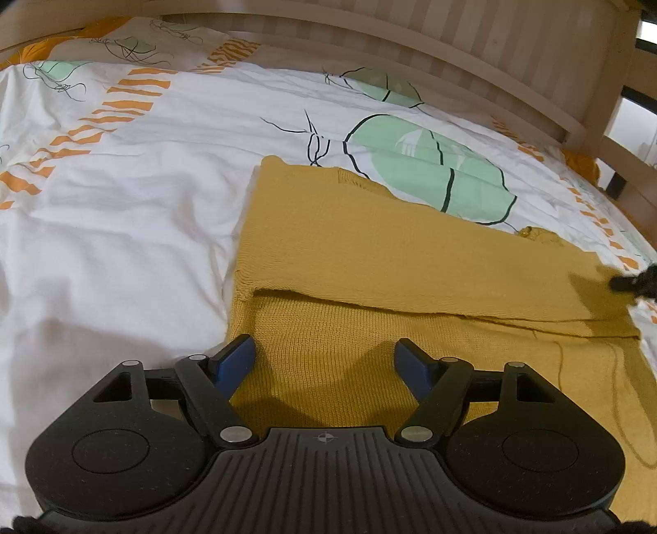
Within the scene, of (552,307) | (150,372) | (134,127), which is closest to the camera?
(150,372)

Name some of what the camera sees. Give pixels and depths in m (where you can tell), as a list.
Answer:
- loose thread (616, 394)
- white leaf-print bedsheet (123, 214): 0.158 m
- wooden bed rail (411, 54): 0.814 m

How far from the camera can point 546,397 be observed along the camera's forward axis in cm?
6.7

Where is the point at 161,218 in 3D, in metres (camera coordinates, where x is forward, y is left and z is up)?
(0.165, 0.099, 0.034)

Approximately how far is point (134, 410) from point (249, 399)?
2.14 inches

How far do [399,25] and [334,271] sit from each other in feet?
3.44

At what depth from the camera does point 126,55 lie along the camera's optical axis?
0.40m

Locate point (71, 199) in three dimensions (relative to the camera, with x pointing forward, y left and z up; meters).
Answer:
(0.155, 0.178, 0.053)

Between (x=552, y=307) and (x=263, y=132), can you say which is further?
(x=263, y=132)

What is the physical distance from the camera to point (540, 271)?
21.3cm

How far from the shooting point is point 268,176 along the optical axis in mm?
219

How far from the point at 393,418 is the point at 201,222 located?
0.15 m

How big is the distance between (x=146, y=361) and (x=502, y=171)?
46.5 cm

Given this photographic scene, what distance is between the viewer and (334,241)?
178mm

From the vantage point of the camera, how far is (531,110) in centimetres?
86.2

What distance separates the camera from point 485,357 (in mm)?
143

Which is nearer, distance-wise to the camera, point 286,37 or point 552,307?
point 552,307

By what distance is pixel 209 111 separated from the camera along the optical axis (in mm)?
319
